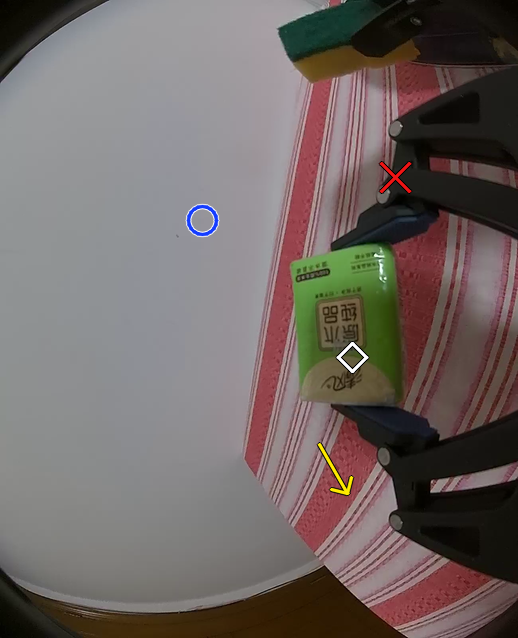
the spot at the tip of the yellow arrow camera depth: 0.203 meters.
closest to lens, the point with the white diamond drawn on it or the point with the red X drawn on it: The point with the red X drawn on it.
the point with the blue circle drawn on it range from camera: 0.283 meters.
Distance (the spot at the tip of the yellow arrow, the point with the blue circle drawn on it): 0.356 meters.
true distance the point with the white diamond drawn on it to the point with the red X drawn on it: 0.070 meters.
